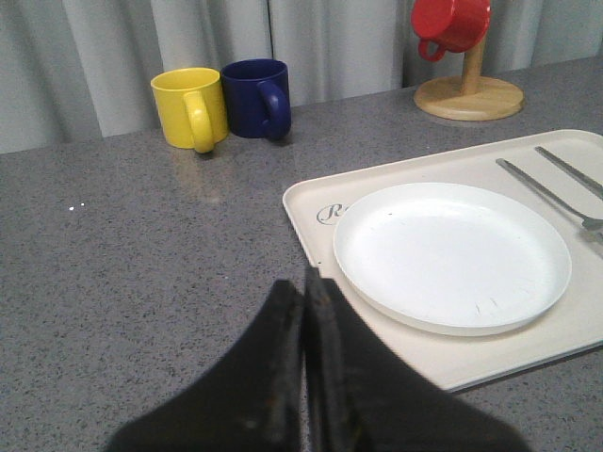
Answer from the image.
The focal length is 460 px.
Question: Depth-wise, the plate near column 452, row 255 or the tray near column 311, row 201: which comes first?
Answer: The plate.

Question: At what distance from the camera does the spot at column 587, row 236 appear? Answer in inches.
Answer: Approx. 16.0 inches.

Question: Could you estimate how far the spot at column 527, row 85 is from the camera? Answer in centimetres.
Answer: Approx. 70.9 centimetres.

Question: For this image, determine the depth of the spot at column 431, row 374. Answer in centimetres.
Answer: Approx. 30.4 centimetres.

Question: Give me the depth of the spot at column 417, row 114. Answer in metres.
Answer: Approx. 0.647 metres.

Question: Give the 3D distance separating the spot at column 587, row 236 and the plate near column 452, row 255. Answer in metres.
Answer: Approx. 0.122 metres.

